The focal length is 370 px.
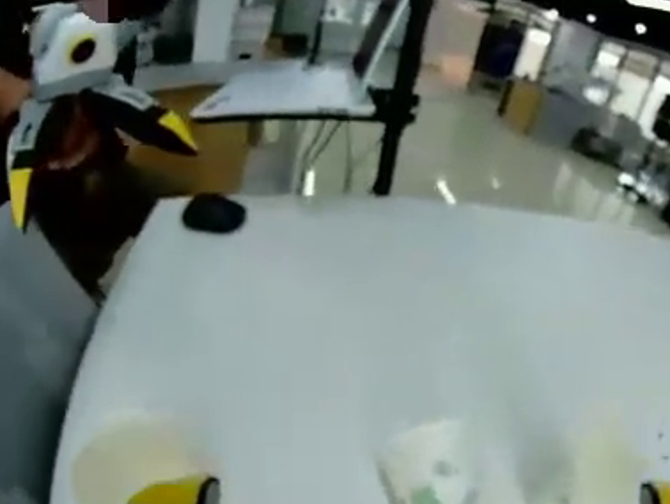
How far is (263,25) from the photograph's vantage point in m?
6.591

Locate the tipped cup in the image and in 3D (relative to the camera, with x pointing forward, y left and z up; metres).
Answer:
(435, 494), at (0.198, -0.058, -0.153)

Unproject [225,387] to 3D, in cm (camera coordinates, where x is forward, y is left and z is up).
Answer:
(31.8, 10.3, -11.7)

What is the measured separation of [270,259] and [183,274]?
113 mm

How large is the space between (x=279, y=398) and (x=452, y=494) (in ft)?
0.567

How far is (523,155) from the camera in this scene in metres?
4.254

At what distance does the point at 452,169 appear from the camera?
3.393m

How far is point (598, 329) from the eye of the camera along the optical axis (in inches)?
16.60

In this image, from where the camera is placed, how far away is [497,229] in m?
0.611

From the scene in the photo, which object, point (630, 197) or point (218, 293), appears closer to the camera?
point (218, 293)

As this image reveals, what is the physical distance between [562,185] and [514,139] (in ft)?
4.785

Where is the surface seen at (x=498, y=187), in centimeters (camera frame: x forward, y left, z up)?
(325.8, -148.5, 64.6)

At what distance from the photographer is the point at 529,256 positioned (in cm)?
55.3

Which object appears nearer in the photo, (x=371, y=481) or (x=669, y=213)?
(x=371, y=481)

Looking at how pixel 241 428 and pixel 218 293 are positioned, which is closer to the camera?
pixel 241 428

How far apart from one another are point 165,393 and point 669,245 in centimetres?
115.9

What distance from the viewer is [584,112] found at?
4713 millimetres

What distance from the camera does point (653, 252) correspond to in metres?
0.674
